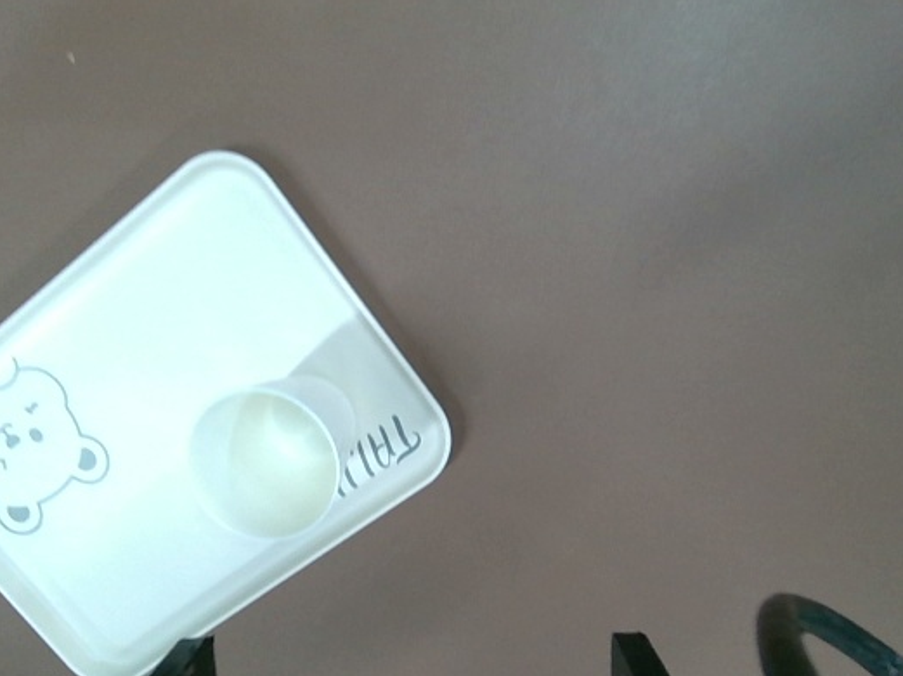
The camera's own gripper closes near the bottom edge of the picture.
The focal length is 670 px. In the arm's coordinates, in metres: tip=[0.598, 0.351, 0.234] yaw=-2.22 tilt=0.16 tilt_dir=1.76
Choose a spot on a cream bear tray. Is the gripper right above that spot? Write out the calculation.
Cream bear tray: at (44, 451)
Spot straight below the gripper: (477, 411)
Error right in the picture ≈ -0.272 m
Error up in the picture ≈ -0.028 m
Picture right, in the arm's axes = (cos(yaw), sin(yaw)) = (cos(-2.22), sin(-2.22)) = (-0.605, -0.797)
Picture up, in the arm's axes = (-sin(yaw), cos(yaw)) = (0.797, -0.605)
Move = error right × picture right + error up × picture up = -0.272 × (-0.605, -0.797) + (-0.028) × (0.797, -0.605) = (0.142, 0.234) m
New position = tip + move = (0.598, 0.351) + (0.142, 0.234) = (0.740, 0.585) m
Distance to move = √(0.142² + 0.234²) = 0.274 m
Lined up (within 0.02 m)? 0.274 ≥ 0.02, so no
